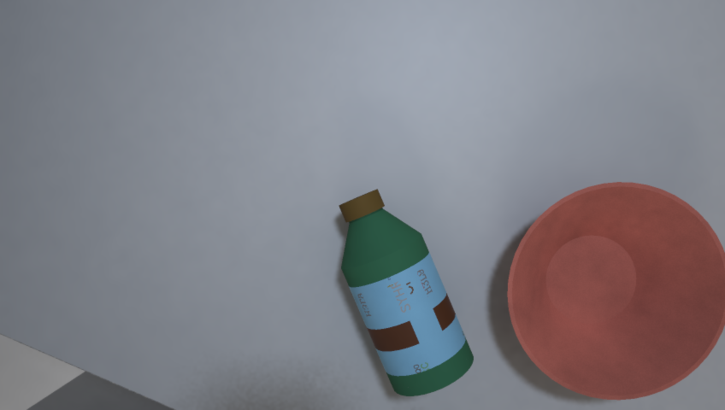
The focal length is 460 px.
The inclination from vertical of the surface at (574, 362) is 43 deg.
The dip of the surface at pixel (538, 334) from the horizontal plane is 47 deg.
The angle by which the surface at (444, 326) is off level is 40 deg.
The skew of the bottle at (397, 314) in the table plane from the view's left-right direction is 67 deg.
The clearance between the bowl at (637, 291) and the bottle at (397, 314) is 3.3 cm.
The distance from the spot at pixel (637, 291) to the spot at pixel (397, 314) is 19.3 cm.
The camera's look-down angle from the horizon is 87 deg.
